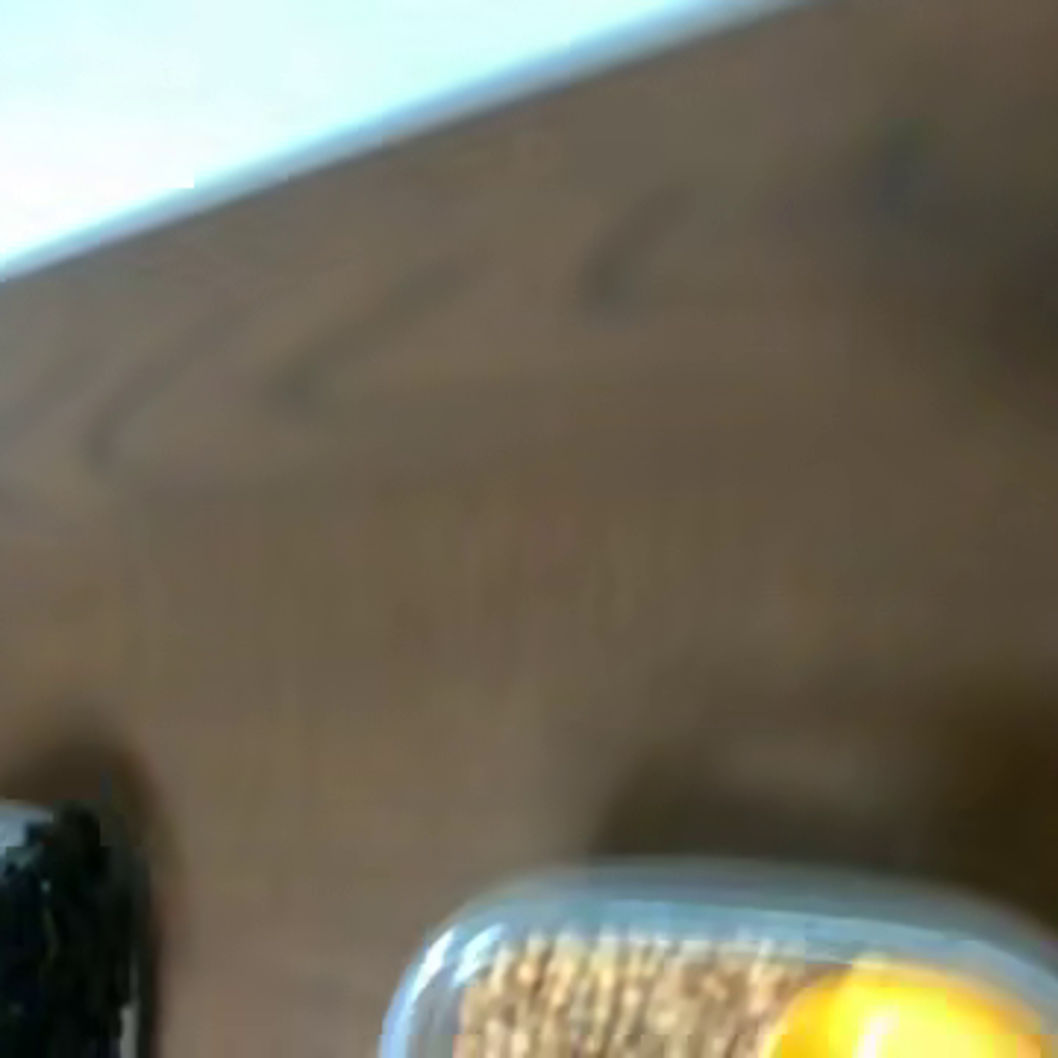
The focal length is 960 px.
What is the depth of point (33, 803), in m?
0.384
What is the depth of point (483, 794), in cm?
30.0
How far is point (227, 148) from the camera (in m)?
0.385
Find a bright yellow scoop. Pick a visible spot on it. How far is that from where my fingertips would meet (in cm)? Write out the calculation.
Where the fingertips would meet: at (559, 874), depth ~ 9.5 cm
Bright yellow scoop: at (886, 1012), depth ~ 18.4 cm
Ahead = object depth - fingertip depth = 18.4 - 9.5 = 8.9 cm
Right of the fingertips ~ 6.3 cm
Down from the fingertips ~ 6.0 cm
Total distance = sqrt(ahead**2 + right**2 + down**2) = sqrt(8.9**2 + 6.3**2 + 6.0**2) = 12.4 cm
